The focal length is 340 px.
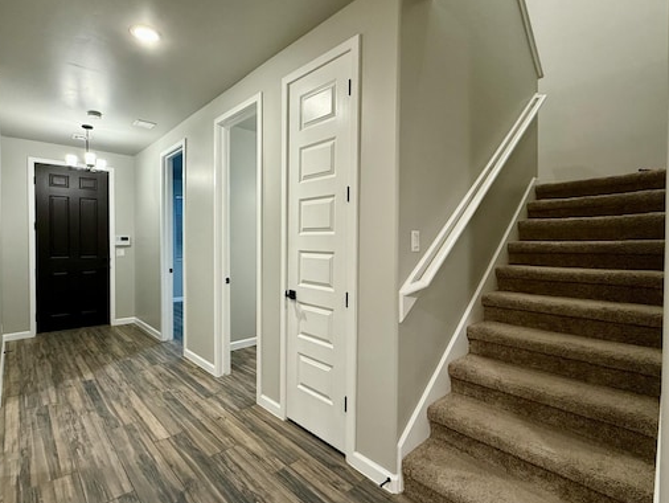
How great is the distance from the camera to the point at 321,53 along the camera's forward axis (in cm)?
213

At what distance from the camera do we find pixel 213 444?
2164 mm

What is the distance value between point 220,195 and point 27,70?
1.76m

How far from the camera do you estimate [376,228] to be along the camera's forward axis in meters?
1.84

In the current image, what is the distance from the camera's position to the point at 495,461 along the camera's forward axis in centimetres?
176

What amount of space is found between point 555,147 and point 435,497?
12.2ft

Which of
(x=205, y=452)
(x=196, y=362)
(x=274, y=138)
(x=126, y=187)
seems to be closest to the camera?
(x=205, y=452)

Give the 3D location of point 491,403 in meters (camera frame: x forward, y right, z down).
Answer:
(2.01, 0.90, 0.87)

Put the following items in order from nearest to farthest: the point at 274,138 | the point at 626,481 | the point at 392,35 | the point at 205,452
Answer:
the point at 626,481 → the point at 392,35 → the point at 205,452 → the point at 274,138

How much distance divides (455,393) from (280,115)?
222cm

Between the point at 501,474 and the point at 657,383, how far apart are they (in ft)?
2.79

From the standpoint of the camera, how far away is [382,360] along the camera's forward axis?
5.99 ft

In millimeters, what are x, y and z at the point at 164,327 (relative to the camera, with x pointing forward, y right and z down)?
(4342, -2247, 997)

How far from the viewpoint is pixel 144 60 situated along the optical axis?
8.11 feet

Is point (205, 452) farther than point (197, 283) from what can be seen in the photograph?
No

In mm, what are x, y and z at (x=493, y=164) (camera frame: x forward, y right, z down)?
(2614, 1197, -659)

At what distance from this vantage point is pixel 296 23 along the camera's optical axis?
2.11 metres

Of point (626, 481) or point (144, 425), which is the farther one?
point (144, 425)

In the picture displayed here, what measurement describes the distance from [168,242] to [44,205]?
1822mm

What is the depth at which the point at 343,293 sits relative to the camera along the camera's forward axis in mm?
2033

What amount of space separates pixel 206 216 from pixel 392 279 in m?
2.30

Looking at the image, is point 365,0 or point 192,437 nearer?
point 365,0

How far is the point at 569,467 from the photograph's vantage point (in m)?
1.53
